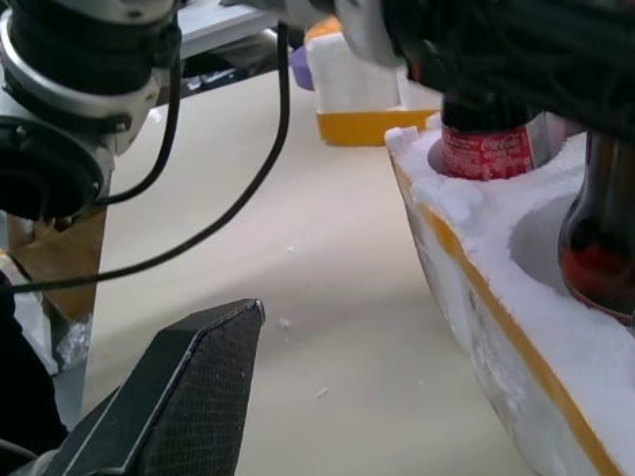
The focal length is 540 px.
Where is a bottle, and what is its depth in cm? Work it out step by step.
Position in the image: (493, 138)
Edge pixels: (442, 136), (547, 142)
Size in the image = √((547 - 442)² + (142 - 136)²) = 105 px
Real size ≈ 4.8 cm
Depth = focal length × real size / size in the image = 540 × 4.8 / 105 = 24.7 cm
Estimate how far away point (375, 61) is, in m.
0.15
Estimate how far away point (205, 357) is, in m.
0.07
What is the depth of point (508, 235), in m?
0.21
